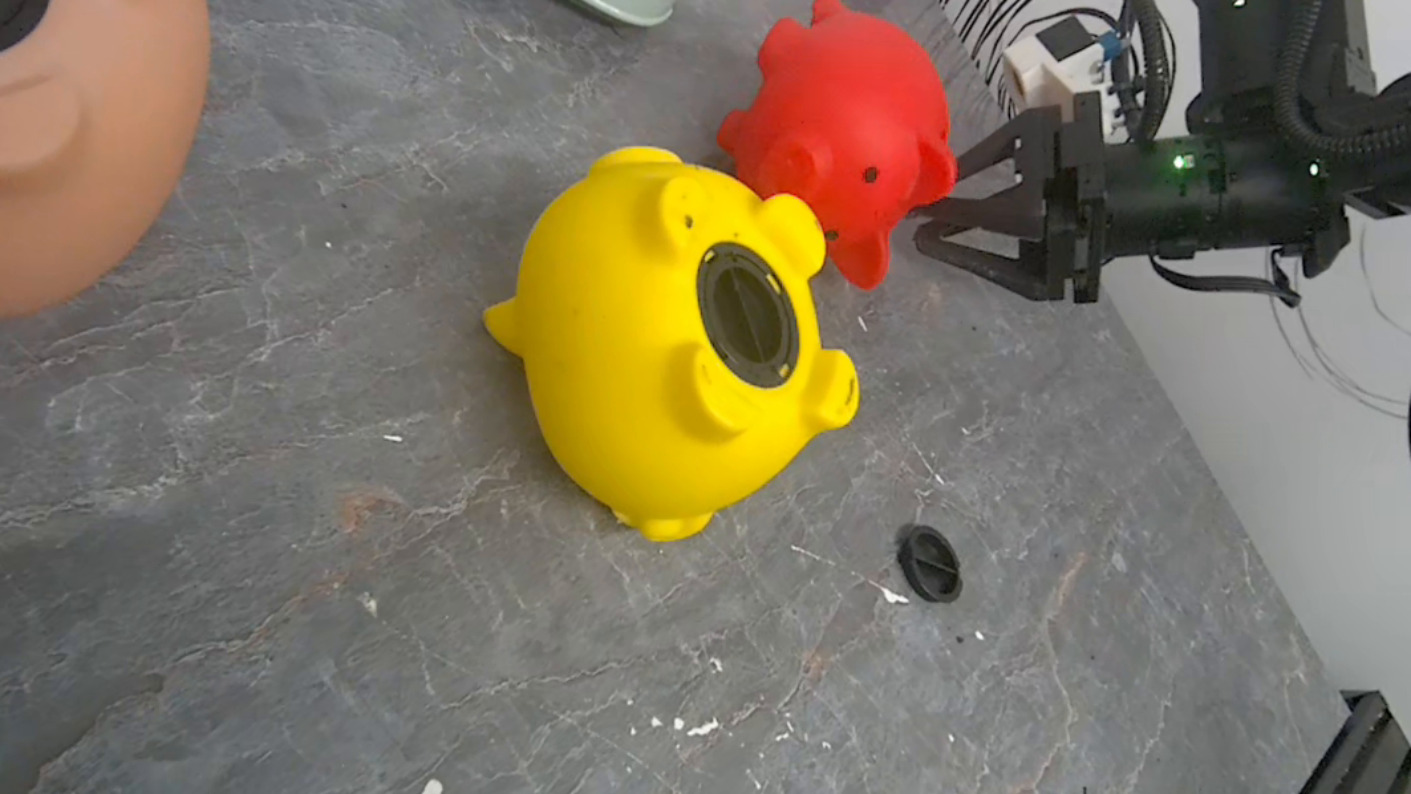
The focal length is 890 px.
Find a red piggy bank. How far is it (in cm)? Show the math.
Position in the image: (839, 133)
Edges: (760, 47), (927, 203)
Apparent size = √((927 − 760)² + (203 − 47)²) = 229 px
Physical size ≈ 11.6 cm
Depth = focal length × physical size ÷ apparent size = 890 × 11.6 ÷ 229 = 45.1 cm
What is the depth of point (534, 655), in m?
0.286
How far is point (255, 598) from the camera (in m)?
0.246
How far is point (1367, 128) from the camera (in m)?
0.394
